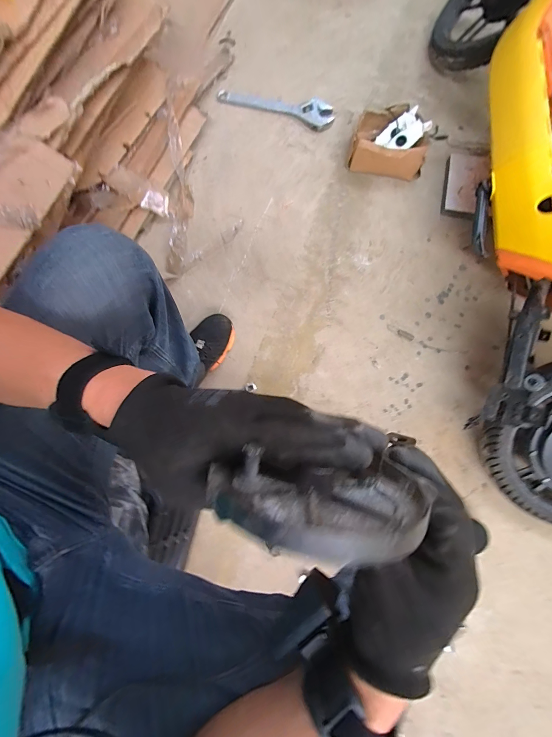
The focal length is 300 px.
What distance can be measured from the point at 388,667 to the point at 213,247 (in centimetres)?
83.4

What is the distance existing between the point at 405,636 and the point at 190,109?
44.40 inches

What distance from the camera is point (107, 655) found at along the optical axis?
30.0cm

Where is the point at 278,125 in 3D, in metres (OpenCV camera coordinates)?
(0.008, -0.718, 0.858)

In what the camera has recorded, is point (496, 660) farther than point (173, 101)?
No

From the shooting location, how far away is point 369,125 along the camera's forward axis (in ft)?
2.651

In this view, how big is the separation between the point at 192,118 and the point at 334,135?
1.342 feet

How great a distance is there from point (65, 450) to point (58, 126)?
0.657 meters

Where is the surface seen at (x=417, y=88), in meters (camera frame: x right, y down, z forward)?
(0.437, -0.861, 0.891)

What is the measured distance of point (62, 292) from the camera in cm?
26.9

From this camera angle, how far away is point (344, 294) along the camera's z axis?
0.777 meters

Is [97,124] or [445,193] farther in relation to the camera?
[445,193]

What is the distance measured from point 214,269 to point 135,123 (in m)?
0.413

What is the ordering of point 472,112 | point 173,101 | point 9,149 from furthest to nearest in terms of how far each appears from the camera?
point 472,112 → point 173,101 → point 9,149

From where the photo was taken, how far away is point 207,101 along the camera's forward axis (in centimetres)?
85.3

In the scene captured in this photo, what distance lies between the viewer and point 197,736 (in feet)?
0.798

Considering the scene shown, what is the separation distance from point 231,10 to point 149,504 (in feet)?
4.598

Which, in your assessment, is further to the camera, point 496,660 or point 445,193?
point 445,193

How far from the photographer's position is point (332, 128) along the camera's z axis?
0.860m

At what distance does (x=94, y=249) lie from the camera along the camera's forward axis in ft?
0.895

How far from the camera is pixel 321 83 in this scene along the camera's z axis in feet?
2.988

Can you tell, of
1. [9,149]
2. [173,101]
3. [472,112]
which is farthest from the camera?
[472,112]

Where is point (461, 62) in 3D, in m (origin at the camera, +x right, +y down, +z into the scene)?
(0.505, -0.833, 0.787)
